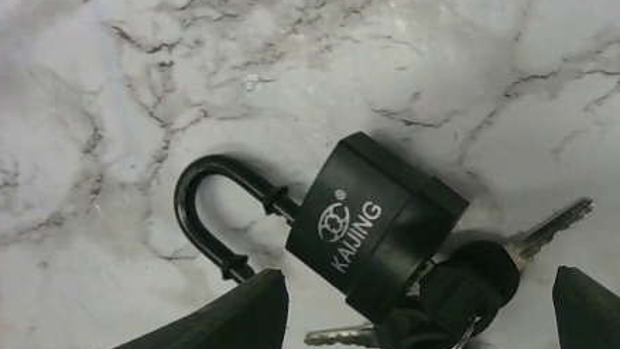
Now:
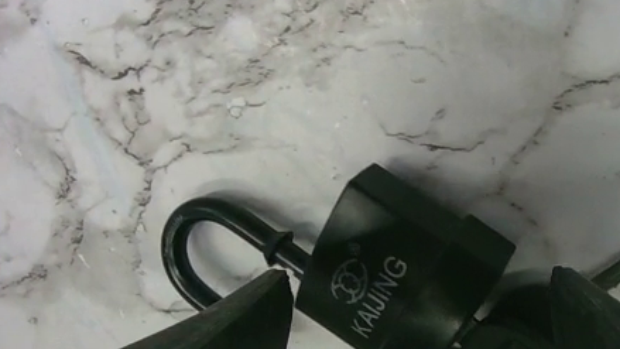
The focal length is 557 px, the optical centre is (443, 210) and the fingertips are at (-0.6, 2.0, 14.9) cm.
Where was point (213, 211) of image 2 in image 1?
[223, 166]
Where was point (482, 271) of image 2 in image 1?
[440, 217]
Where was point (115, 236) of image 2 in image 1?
[130, 189]
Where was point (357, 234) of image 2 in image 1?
[343, 184]
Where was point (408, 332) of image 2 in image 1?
[377, 268]
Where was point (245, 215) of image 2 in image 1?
[249, 171]
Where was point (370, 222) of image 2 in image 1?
[355, 173]
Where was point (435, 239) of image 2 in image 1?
[406, 190]
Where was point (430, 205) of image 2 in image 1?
[403, 165]
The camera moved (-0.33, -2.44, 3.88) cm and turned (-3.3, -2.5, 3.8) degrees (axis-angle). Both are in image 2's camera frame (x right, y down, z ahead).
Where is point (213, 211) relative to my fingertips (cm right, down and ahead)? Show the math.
In image 1: (223, 166)
Lens distortion: small
Without the rotation = (223, 166) rotated by (3.3, 2.5, -3.8) degrees = (246, 148)
Parallax in y = 148 - 211 = -63 px
Pixels from centre = 148 - 210 = -62 px
Depth = (focal length * move down - pixels from centre * move ahead) / parallax = (557 * (-2.44) - (-62) * 3.88) / (-63) = (-1359.08 - (-240.56)) / (-63) = -1118.52 / (-63) = 17.8 cm
Right of the camera = (x - centre x) * depth / focal length = (213 - 443) * 17.8 / 557 = -7.4 cm
Down from the camera = (y - centre y) * depth / focal length = (211 - 210) * 17.8 / 557 = 0.0 cm
From the fingertips = (right, down, depth) - fingertips = (-7.4, 0.0, 17.8) - (-0.6, 2.0, 14.9) = (-6.8, -2.0, 2.9) cm
Is that point where the fingertips would close? no
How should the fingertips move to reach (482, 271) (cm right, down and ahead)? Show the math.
In image 1: (440, 217)
Lens distortion: small
Without the rotation = (440, 217) rotated by (3.3, 2.5, -3.8) degrees = (464, 184)
Parallax in y = 184 - 271 = -87 px
Pixels from centre = 184 - 210 = -26 px
Depth = (focal length * move down - pixels from centre * move ahead) / parallax = (557 * (-2.44) - (-26) * 3.88) / (-87) = (-1359.08 - (-100.88)) / (-87) = -1258.2 / (-87) = 14.5 cm
Right of the camera = (x - centre x) * depth / focal length = (482 - 443) * 14.5 / 557 = 1.0 cm
Down from the camera = (y - centre y) * depth / focal length = (271 - 210) * 14.5 / 557 = 1.6 cm
From the fingertips = (right, down, depth) - fingertips = (1.0, 1.6, 14.5) - (-0.6, 2.0, 14.9) = (1.6, -0.4, -0.4) cm
Is that point where the fingertips would close? yes
